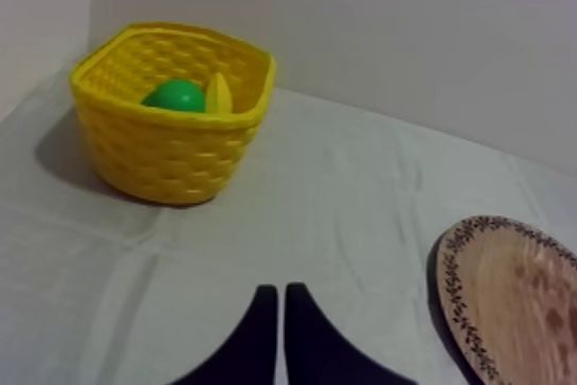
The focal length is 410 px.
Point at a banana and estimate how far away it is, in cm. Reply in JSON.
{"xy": [219, 94], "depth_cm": 47.2}
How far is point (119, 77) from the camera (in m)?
0.441
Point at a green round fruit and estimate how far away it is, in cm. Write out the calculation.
Location: (176, 95)
Endpoints: (151, 92), (204, 97)
Apparent size = √((204 - 151)² + (97 - 92)²) = 53 px
Physical size ≈ 5.9 cm
Distance = focal length · physical size / apparent size = 410 · 5.9 / 53 = 45.6 cm
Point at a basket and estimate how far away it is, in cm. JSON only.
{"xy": [172, 123], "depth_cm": 31.1}
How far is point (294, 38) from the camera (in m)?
0.616
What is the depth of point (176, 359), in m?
0.268
